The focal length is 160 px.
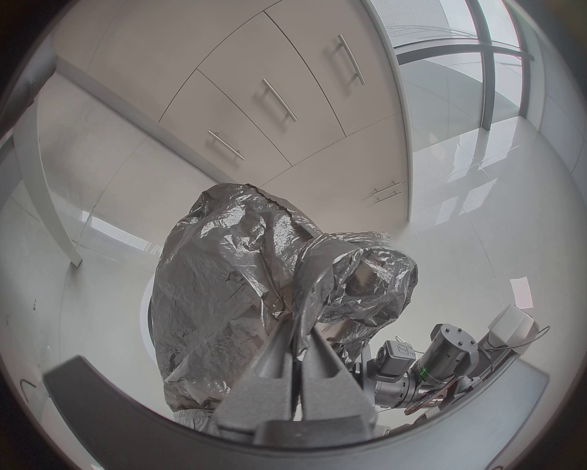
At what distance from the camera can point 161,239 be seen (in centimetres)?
39.1

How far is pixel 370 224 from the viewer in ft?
3.23

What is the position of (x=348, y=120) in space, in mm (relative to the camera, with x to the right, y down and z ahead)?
(175, -371, 424)

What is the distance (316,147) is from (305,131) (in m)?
0.08

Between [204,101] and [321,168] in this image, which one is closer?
[204,101]

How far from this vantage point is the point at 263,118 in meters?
0.41

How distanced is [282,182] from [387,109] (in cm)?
47.9

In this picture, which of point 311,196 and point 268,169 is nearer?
point 268,169

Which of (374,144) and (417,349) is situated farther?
(417,349)

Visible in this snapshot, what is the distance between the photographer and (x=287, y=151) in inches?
20.57

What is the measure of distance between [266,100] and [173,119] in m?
0.30

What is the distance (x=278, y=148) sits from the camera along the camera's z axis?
1.669 ft

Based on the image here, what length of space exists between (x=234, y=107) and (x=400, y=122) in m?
0.55

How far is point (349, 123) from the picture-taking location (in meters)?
0.43

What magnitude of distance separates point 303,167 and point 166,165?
52.6 cm

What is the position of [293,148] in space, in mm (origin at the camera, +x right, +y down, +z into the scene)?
(0, -304, 513)

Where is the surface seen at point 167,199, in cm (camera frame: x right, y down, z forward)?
(-42.7, -12.0, 43.9)

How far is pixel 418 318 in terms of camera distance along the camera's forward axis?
0.71 metres

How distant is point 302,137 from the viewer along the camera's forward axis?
1.569 ft

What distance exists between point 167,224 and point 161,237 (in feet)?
0.16

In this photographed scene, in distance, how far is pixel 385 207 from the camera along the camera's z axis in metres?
0.83

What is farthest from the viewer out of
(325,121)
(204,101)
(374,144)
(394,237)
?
(394,237)

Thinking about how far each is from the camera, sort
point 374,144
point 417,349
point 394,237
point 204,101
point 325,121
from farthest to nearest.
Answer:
1. point 394,237
2. point 417,349
3. point 374,144
4. point 325,121
5. point 204,101
